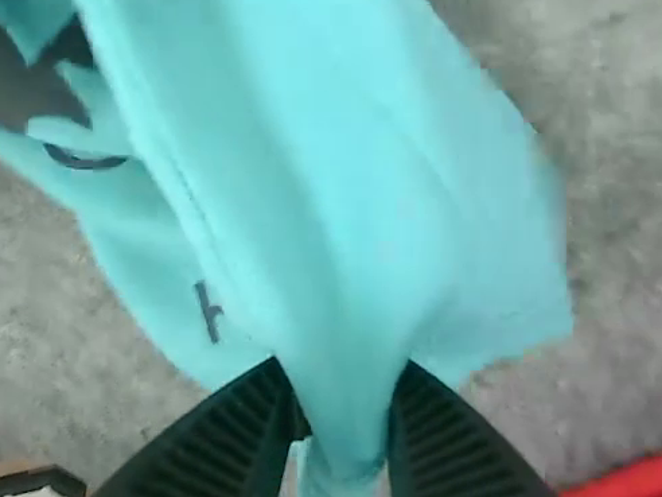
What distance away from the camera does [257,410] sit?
108mm

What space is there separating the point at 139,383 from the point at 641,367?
0.173m

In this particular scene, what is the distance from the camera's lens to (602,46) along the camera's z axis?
0.169 meters

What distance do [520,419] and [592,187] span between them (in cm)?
8.6

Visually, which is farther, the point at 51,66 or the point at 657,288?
the point at 657,288

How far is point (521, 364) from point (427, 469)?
123 mm

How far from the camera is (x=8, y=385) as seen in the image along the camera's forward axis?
0.705 feet

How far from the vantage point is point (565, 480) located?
8.74 inches

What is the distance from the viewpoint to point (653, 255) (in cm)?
18.9

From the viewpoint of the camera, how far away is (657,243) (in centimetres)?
18.8

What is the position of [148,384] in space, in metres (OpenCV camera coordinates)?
(-0.063, 0.047, 0.213)

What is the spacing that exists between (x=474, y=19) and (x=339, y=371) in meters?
0.107

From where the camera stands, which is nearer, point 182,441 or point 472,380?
point 182,441

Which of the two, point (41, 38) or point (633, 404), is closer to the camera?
point (41, 38)

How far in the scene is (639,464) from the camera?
0.215 meters

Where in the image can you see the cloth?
[310, 169]

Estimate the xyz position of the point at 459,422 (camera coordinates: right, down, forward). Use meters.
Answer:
(0.022, 0.030, 0.104)

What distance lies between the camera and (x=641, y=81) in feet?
0.563
